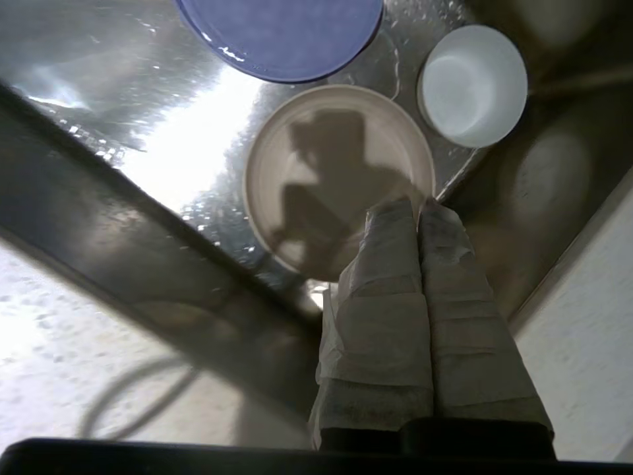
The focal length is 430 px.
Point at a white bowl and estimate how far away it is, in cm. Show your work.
Position in the image: (473, 78)
Edges: (448, 138), (501, 33)
Size in the image = sqrt((501 - 448)^2 + (138 - 33)^2) = 118 px
Physical size ≈ 11.9 cm
Distance from the camera = focal length * physical size / size in the image = 430 * 11.9 / 118 = 43.4 cm
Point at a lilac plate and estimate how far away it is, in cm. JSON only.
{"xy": [289, 40], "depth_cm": 40.2}
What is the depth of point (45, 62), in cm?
35.4
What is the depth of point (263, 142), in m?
0.410
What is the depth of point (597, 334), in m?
0.321
